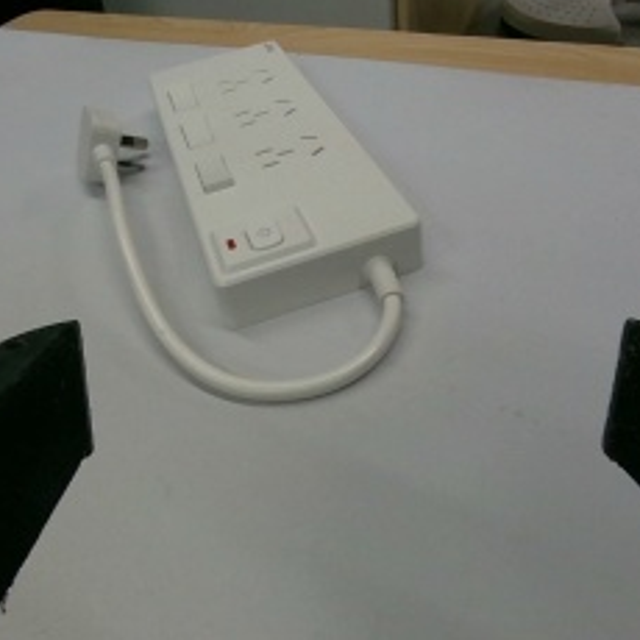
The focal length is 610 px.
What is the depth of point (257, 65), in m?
0.363
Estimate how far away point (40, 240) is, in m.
0.311
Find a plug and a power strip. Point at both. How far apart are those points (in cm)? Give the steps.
Plug: at (101, 132), depth ≈ 31.5 cm
Power strip: at (299, 204), depth ≈ 25.7 cm
Difference in the image plane ≈ 11.3 cm
Depth difference = 31.5 − 25.7 = 5.8 cm
Distance = √(difference in the image plane² + depth difference²) = √(11.3² + 5.8²) = 12.7 cm
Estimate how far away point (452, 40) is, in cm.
45.6
